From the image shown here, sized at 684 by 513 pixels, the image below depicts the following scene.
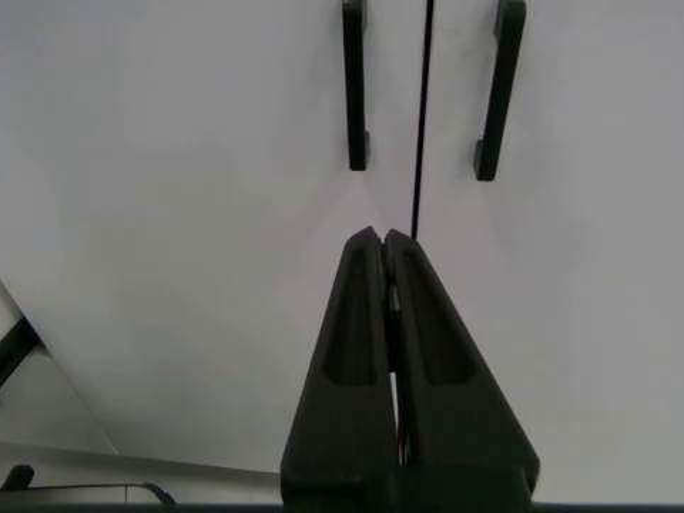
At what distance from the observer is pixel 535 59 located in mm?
269

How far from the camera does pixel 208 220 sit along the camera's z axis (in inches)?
14.68

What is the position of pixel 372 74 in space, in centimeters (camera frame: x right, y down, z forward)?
(1.9, -11.3, 28.7)

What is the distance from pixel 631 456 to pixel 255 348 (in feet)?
1.517

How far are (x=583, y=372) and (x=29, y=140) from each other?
519 mm

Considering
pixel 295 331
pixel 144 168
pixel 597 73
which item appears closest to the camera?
pixel 597 73

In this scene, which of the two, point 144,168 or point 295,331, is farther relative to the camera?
point 295,331

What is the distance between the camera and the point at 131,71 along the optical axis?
0.973 feet

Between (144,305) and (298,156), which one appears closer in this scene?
(298,156)

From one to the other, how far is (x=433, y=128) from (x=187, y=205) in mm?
196

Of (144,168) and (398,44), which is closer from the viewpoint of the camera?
(398,44)

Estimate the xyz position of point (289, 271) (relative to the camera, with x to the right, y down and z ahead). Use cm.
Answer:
(-4.5, 1.3, 40.1)

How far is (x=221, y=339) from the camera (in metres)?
0.472

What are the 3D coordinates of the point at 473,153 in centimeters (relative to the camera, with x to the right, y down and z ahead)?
(9.0, -7.1, 31.7)

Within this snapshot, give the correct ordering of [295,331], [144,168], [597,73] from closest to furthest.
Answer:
[597,73], [144,168], [295,331]

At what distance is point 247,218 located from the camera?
368mm

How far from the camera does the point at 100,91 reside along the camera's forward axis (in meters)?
0.308

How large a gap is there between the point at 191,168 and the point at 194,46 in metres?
0.089

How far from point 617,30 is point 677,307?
0.252m

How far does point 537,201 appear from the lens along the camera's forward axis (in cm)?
33.5

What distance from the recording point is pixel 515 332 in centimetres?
42.5

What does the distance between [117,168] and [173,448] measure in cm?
44.5

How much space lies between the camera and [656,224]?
0.337 metres
